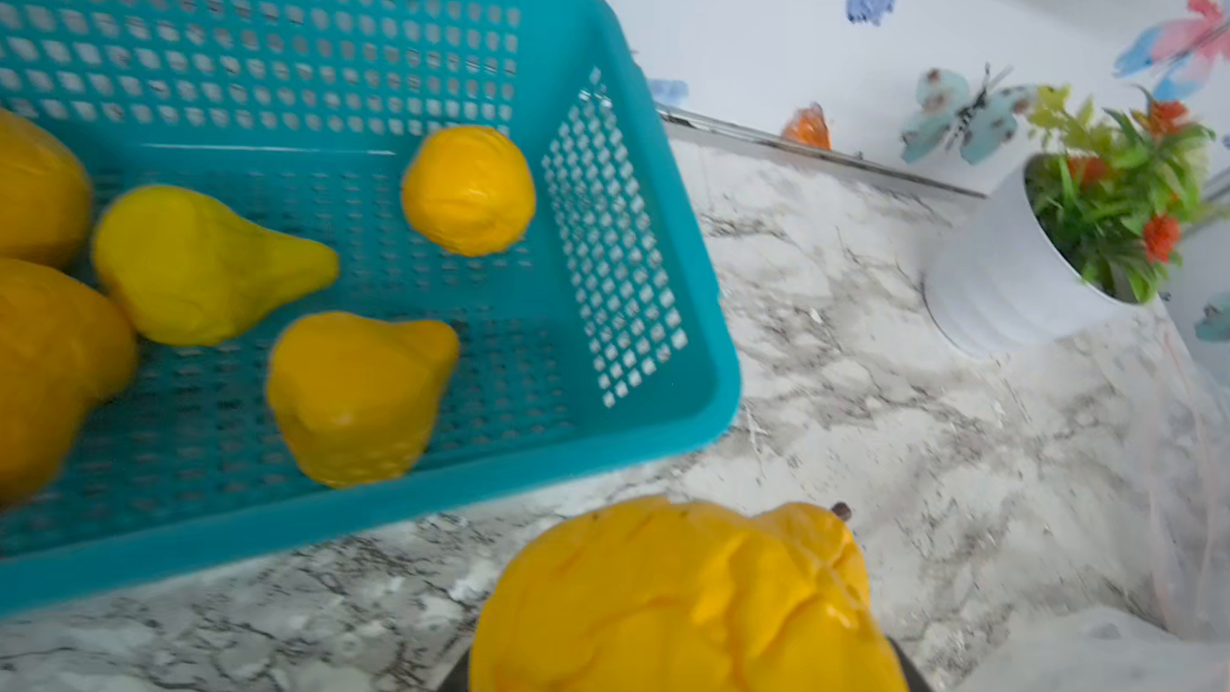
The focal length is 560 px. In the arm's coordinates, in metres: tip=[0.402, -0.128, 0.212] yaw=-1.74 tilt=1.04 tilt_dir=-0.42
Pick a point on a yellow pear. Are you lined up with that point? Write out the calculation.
Yellow pear: at (199, 271)
Where the gripper would land, going straight down: (661, 663)
Offset right in the picture ≈ -0.148 m
Offset up in the picture ≈ 0.140 m
Picture right, in the arm's axes = (cos(yaw), sin(yaw)) = (cos(-1.74), sin(-1.74)) = (-0.168, -0.986)
Picture up, in the arm's axes = (-sin(yaw), cos(yaw)) = (0.986, -0.168)
Move = offset right * picture right + offset up * picture up = -0.148 * (-0.168, -0.986) + 0.140 * (0.986, -0.168) = (0.163, 0.122) m
New position = tip + move = (0.402, -0.128) + (0.163, 0.122) = (0.565, -0.006) m
Distance to move = sqrt(0.163^2 + 0.122^2) = 0.204 m
Lined up (within 0.02 m)? 0.204 >= 0.02, so no
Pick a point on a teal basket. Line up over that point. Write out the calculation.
Teal basket: at (242, 57)
Where the gripper would land, going straight down: (661, 663)
Offset right in the picture ≈ -0.168 m
Offset up in the picture ≈ 0.257 m
Picture right, in the arm's axes = (cos(yaw), sin(yaw)) = (cos(-1.74), sin(-1.74)) = (-0.168, -0.986)
Picture up, in the arm's axes = (-sin(yaw), cos(yaw)) = (0.986, -0.168)
Move = offset right * picture right + offset up * picture up = -0.168 * (-0.168, -0.986) + 0.257 * (0.986, -0.168) = (0.282, 0.122) m
New position = tip + move = (0.402, -0.128) + (0.282, 0.122) = (0.684, -0.006) m
Distance to move = sqrt(0.282^2 + 0.122^2) = 0.307 m
Lined up to begin with (within 0.02 m)? 0.307 >= 0.02, so no
